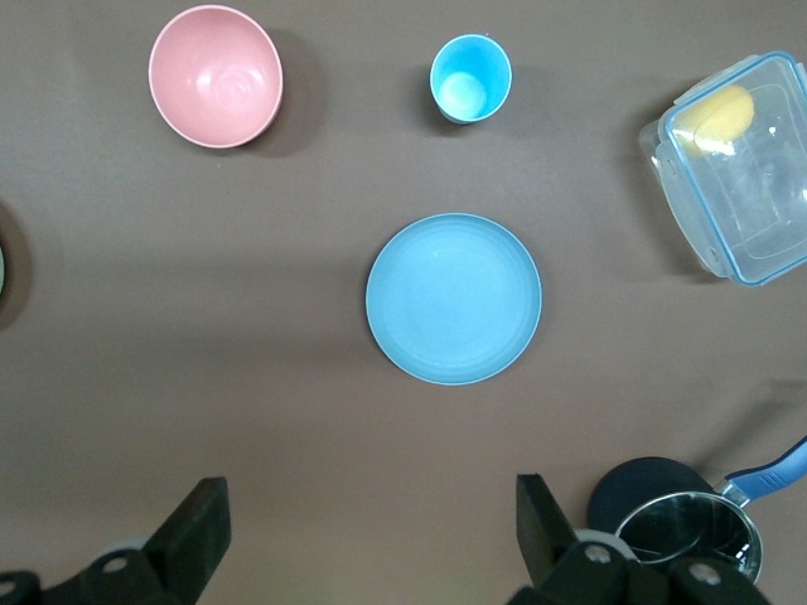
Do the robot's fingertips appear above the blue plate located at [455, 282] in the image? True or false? false
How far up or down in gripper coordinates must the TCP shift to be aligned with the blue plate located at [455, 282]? 3.7 cm up
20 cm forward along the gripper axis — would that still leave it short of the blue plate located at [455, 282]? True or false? true
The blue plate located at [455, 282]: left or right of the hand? right
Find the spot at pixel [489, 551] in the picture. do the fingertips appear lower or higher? higher
